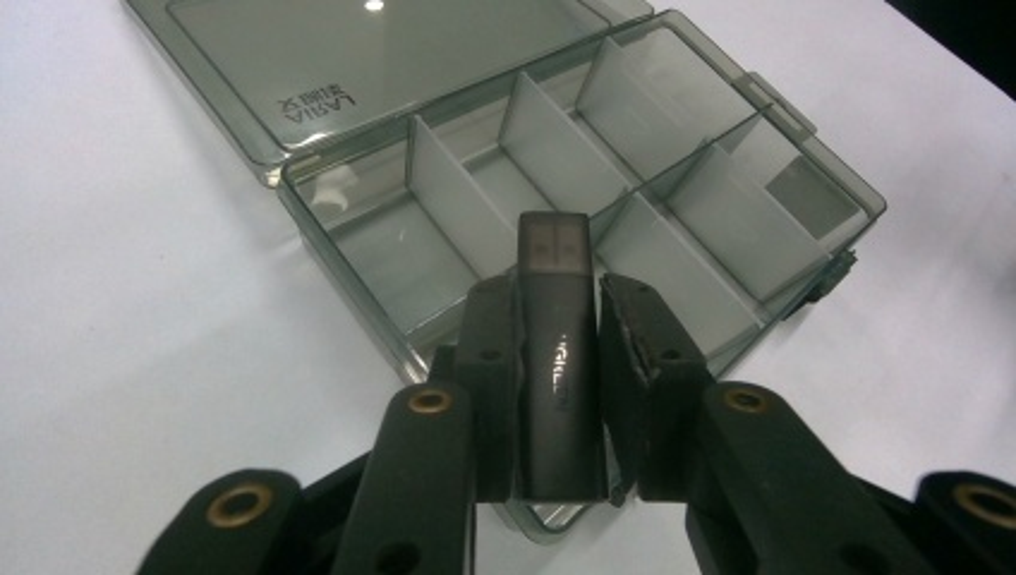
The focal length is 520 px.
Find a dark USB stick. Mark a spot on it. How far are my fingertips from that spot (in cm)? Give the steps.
Where the fingertips would meet: at (552, 322), depth ≈ 11.4 cm
Dark USB stick: at (561, 463), depth ≈ 8.2 cm
Ahead = object depth - fingertip depth = 8.2 - 11.4 = -3.2 cm
Right of the fingertips ≈ -0.1 cm
Down from the fingertips ≈ 2.0 cm
Total distance = sqrt(ahead^2 + right^2 + down^2) = sqrt((-3.2)^2 + (-0.1)^2 + 2.0^2) = 3.8 cm
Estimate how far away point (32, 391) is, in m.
0.149
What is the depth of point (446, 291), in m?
0.194
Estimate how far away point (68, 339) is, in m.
0.157
